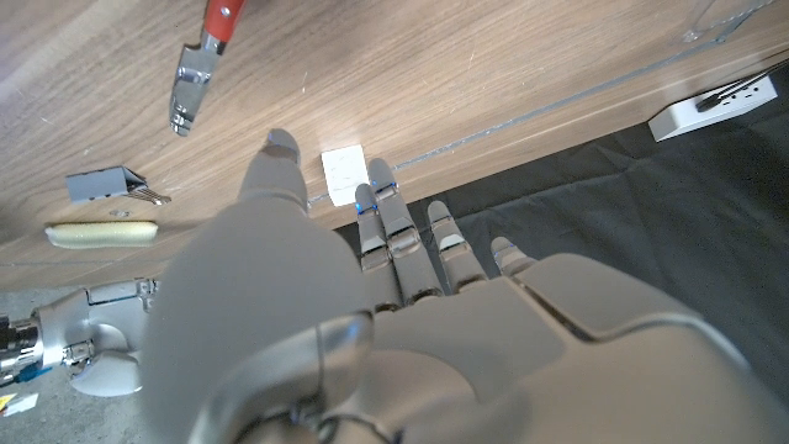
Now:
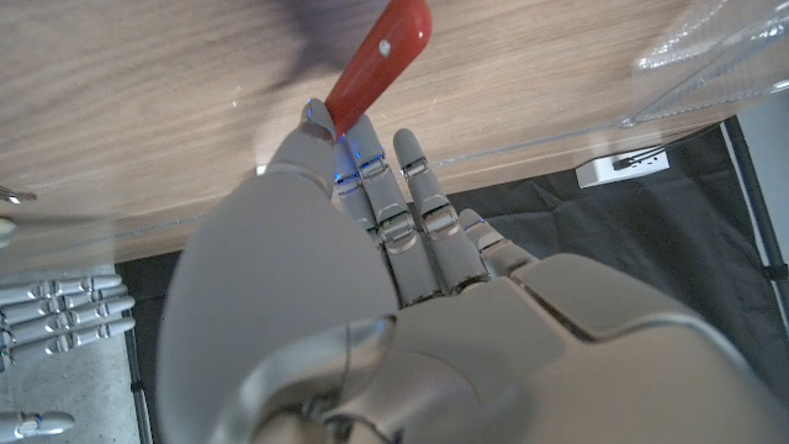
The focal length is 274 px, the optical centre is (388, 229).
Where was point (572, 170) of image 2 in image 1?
[644, 124]
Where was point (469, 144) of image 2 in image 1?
[513, 104]
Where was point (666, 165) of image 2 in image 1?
[772, 95]
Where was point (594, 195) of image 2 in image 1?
[676, 146]
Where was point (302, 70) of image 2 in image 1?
[353, 47]
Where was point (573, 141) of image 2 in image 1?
[636, 83]
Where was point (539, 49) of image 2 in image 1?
out of view
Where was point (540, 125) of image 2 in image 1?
[590, 68]
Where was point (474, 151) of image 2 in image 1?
[520, 111]
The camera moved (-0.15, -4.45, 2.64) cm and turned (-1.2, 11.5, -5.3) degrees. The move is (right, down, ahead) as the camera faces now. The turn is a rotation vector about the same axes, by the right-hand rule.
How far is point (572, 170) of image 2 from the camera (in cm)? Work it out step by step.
In image 1: (644, 124)
Lens distortion: small, but non-square pixels can throw off triangulation
Depth ≈ 63.4 cm
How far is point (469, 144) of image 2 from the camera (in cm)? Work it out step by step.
In image 1: (513, 104)
Lens distortion: small, but non-square pixels can throw off triangulation
Depth ≈ 35.7 cm
